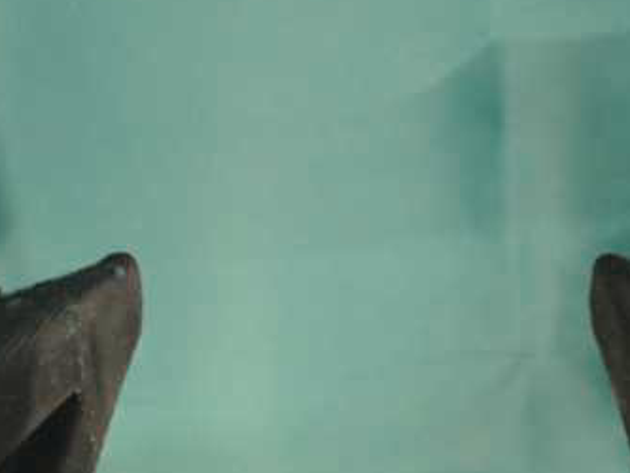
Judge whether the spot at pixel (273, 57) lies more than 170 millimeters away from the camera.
yes
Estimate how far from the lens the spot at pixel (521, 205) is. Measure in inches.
16.3 inches
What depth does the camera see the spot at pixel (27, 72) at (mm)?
388 millimeters
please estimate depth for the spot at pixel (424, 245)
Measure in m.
0.421 meters
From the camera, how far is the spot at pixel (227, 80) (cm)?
39.0 centimeters
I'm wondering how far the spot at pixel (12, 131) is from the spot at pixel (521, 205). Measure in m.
0.173 meters
